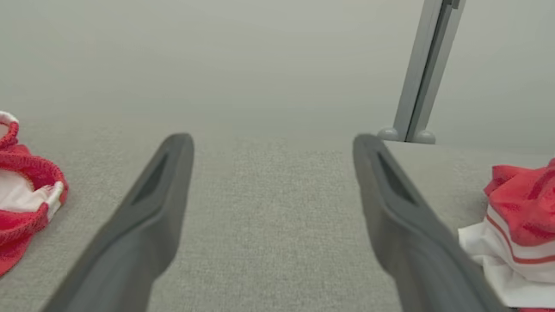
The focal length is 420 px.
the surface at 225,87 range from camera (metres) ... 0.741
the surface at 21,207 camera distance (metres) ... 0.304
range offset the surface at 429,44 behind the surface at 123,253 (metres) ... 0.626
the surface at 153,111 camera distance (metres) ... 0.761
the surface at 497,117 depth estimate (metres) ... 0.765
the surface at 157,28 camera distance (metres) ... 0.689
3D distance between the surface at 21,207 and the surface at 157,28 (metres) ... 0.460
